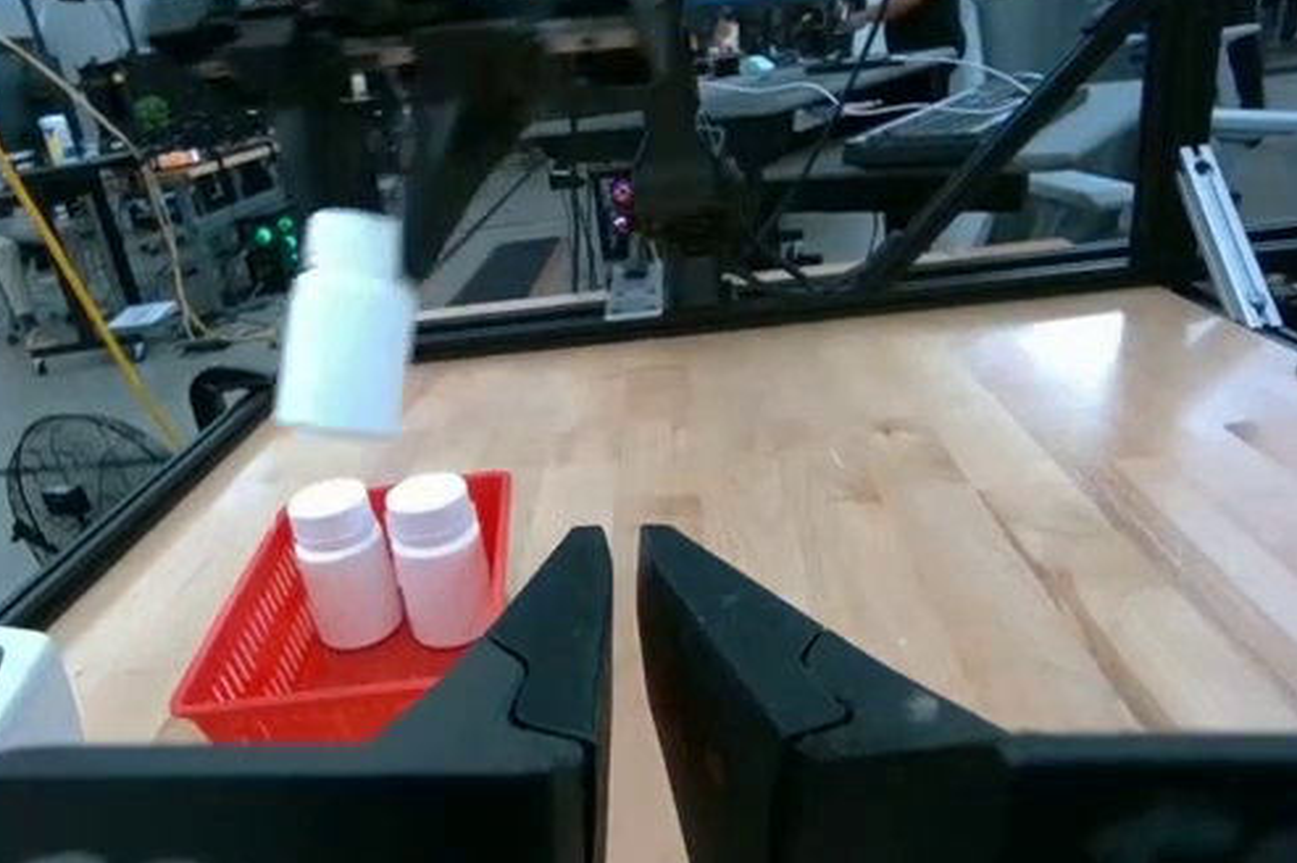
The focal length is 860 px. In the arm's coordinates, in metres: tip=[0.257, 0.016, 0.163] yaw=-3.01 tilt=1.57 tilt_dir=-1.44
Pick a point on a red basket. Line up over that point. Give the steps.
Red basket: pixel (327, 709)
Going straight down, the gripper lands: below the image
Gap right in the image ~ -0.097 m
Gap up in the image ~ 0.130 m
Image right, in the arm's axes = (cos(yaw), sin(yaw)) = (cos(-3.01), sin(-3.01)) = (-0.991, -0.131)
Image up, in the arm's axes = (-sin(yaw), cos(yaw)) = (0.131, -0.991)
Move = gap right * image right + gap up * image up = -0.097 * (-0.991, -0.131) + 0.130 * (0.131, -0.991) = (0.113, -0.116) m
New position = tip + move = (0.257, 0.016) + (0.113, -0.116) = (0.370, -0.100) m
Length of the move = sqrt(0.113**2 + (-0.116)**2) = 0.162 m
Lined up before moving (within 0.02 m)? 0.162 >= 0.02, so no
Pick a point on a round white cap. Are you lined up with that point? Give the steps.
Round white cap: pixel (432, 511)
Going straight down, the gripper lands: below the image
Gap right in the image ~ -0.070 m
Gap up in the image ~ 0.224 m
Image right, in the arm's axes = (cos(yaw), sin(yaw)) = (cos(-3.01), sin(-3.01)) = (-0.991, -0.131)
Image up, in the arm's axes = (-sin(yaw), cos(yaw)) = (0.131, -0.991)
Move = gap right * image right + gap up * image up = -0.070 * (-0.991, -0.131) + 0.224 * (0.131, -0.991) = (0.099, -0.213) m
New position = tip + move = (0.257, 0.016) + (0.099, -0.213) = (0.356, -0.197) m
Length of the move = sqrt(0.099**2 + (-0.213)**2) = 0.235 m
Lined up (within 0.02 m)? 0.235 >= 0.02, so no
